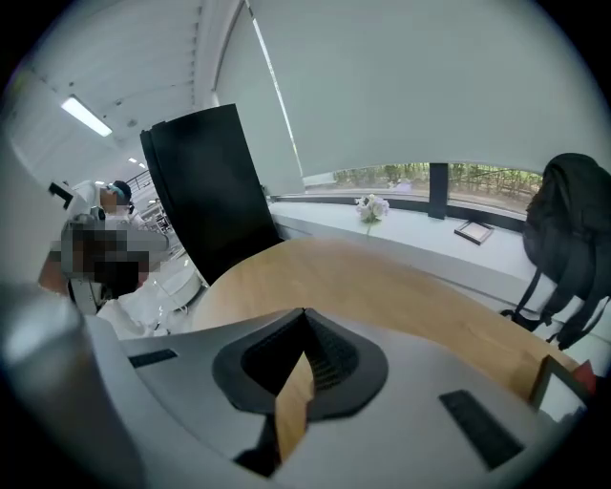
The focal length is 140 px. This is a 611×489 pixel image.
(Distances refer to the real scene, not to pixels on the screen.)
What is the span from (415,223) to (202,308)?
79.8 centimetres

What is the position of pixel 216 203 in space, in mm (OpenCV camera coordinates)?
(-343, -142, 502)

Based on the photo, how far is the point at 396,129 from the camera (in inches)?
16.61

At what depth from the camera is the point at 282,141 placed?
0.984 m

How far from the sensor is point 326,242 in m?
0.466

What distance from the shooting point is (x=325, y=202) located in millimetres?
1105

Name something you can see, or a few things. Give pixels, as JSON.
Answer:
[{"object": "backpack", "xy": [572, 240]}]

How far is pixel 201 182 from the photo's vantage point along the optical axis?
45.2cm

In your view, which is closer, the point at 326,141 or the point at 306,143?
the point at 326,141

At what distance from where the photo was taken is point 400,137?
1.403 ft

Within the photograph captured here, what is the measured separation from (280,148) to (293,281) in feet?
3.646

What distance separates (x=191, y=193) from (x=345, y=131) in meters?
0.724

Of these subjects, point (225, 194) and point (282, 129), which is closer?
point (225, 194)

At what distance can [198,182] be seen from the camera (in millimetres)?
444

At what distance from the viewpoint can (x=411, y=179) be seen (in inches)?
24.59

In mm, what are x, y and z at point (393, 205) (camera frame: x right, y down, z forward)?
(464, -181, 676)

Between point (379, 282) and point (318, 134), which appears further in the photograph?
point (318, 134)

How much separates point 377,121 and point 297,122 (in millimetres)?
538
